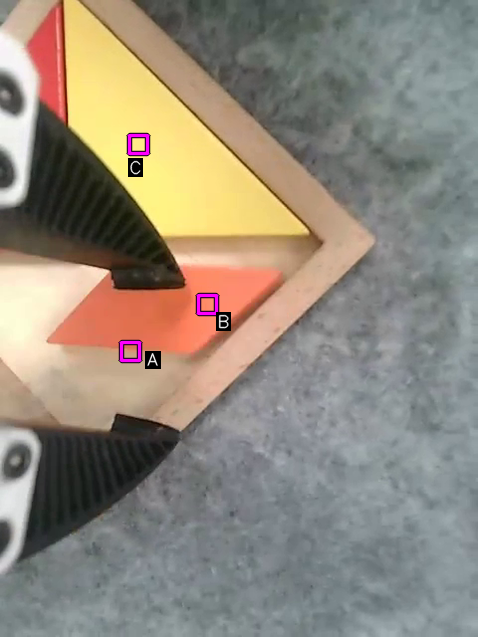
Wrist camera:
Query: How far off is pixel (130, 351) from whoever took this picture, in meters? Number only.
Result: 0.146
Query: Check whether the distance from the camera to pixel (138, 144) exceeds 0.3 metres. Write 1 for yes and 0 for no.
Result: 0
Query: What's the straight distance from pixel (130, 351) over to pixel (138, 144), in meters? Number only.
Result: 0.063
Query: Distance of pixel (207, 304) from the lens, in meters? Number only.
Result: 0.130
